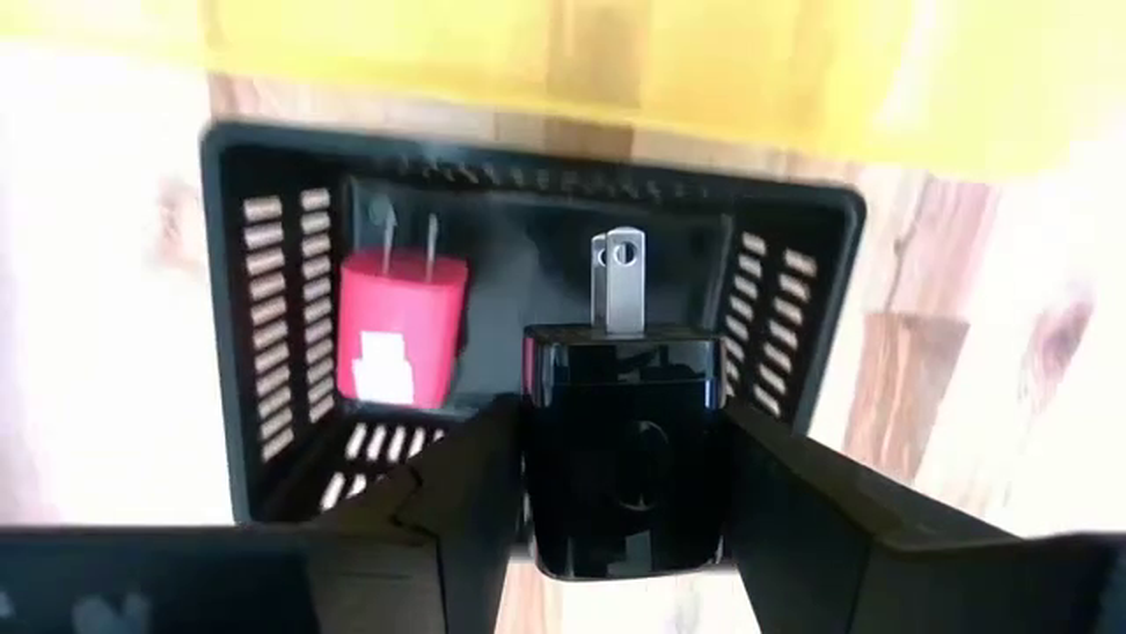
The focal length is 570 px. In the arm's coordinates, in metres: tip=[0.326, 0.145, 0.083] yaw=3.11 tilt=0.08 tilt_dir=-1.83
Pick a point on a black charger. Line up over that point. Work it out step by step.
Black charger: at (627, 469)
Where the gripper would land: (619, 421)
Error right in the picture: about -0.001 m
Error up in the picture: about 0.002 m
Picture right, in the arm's axes = (cos(yaw), sin(yaw)) = (cos(3.11), sin(3.11)) = (-1.000, 0.032)
Picture up, in the arm's axes = (-sin(yaw), cos(yaw)) = (-0.032, -1.000)
Move = error right * picture right + error up * picture up = -0.001 * (-1.000, 0.032) + 0.002 * (-0.032, -1.000) = (0.001, -0.002) m
Target = tip + move = (0.326, 0.145) + (0.001, -0.002) = (0.327, 0.143) m
Distance to move = sqrt(0.001^2 + (-0.002)^2) = 0.002 m
Lined up before moving (within 0.02 m)? 0.002 < 0.02, so yes
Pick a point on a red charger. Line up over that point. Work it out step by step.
Red charger: at (400, 284)
Where the gripper would land: (619, 421)
Error right in the picture: about -0.055 m
Error up in the picture: about 0.016 m
Picture right, in the arm's axes = (cos(yaw), sin(yaw)) = (cos(3.11), sin(3.11)) = (-1.000, 0.032)
Picture up, in the arm's axes = (-sin(yaw), cos(yaw)) = (-0.032, -1.000)
Move = error right * picture right + error up * picture up = -0.055 * (-1.000, 0.032) + 0.016 * (-0.032, -1.000) = (0.054, -0.018) m
Target = tip + move = (0.326, 0.145) + (0.054, -0.018) = (0.380, 0.127) m
Distance to move = sqrt(0.054^2 + (-0.018)^2) = 0.057 m
Lined up before moving (within 0.02 m)? 0.057 >= 0.02, so no
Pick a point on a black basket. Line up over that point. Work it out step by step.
Black basket: at (752, 240)
Where the gripper would land: (619, 421)
Error right in the picture: about 0.049 m
Error up in the picture: about 0.025 m
Picture right, in the arm's axes = (cos(yaw), sin(yaw)) = (cos(3.11), sin(3.11)) = (-1.000, 0.032)
Picture up, in the arm's axes = (-sin(yaw), cos(yaw)) = (-0.032, -1.000)
Move = error right * picture right + error up * picture up = 0.049 * (-1.000, 0.032) + 0.025 * (-0.032, -1.000) = (-0.050, -0.023) m
Target = tip + move = (0.326, 0.145) + (-0.050, -0.023) = (0.276, 0.122) m
Distance to move = sqrt((-0.050)^2 + (-0.023)^2) = 0.055 m
Lined up before moving (within 0.02 m)? 0.055 >= 0.02, so no
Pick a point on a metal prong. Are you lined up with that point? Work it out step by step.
Metal prong: at (623, 238)
Where the gripper would land: (619, 421)
Error right in the picture: about 0.000 m
Error up in the picture: about 0.036 m
Picture right, in the arm's axes = (cos(yaw), sin(yaw)) = (cos(3.11), sin(3.11)) = (-1.000, 0.032)
Picture up, in the arm's axes = (-sin(yaw), cos(yaw)) = (-0.032, -1.000)
Move = error right * picture right + error up * picture up = 0.000 * (-1.000, 0.032) + 0.036 * (-0.032, -1.000) = (-0.001, -0.036) m
Target = tip + move = (0.326, 0.145) + (-0.001, -0.036) = (0.325, 0.109) m
Distance to move = sqrt((-0.001)^2 + (-0.036)^2) = 0.036 m
Lined up (within 0.02 m)? 0.036 >= 0.02, so no
